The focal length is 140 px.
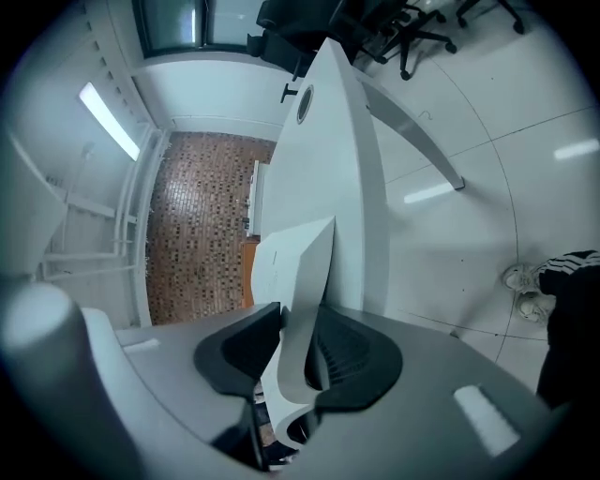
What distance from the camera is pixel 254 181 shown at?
174.1 centimetres

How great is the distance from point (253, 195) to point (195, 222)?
3.374ft

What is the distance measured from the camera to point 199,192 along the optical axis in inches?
73.91

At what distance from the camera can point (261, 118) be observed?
1.824m

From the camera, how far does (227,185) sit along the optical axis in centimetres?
204.4

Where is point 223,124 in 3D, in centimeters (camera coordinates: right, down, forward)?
(-128.2, -186.4, 182.4)

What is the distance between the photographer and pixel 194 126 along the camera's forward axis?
1.712 m

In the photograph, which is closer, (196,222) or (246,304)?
(246,304)

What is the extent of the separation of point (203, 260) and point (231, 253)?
42.3 cm

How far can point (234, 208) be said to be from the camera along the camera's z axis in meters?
2.068

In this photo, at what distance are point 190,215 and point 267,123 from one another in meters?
1.901

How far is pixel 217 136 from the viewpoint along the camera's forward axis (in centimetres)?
200.0

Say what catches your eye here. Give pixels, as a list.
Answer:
- table leg (416, 127)
- shoe (524, 279)

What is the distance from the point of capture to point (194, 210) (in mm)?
1838

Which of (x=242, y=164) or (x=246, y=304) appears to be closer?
(x=246, y=304)

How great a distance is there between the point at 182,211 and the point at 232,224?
0.829 meters

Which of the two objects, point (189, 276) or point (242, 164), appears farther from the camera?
point (242, 164)

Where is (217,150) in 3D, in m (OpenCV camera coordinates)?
(-1.410, -1.461, 2.004)
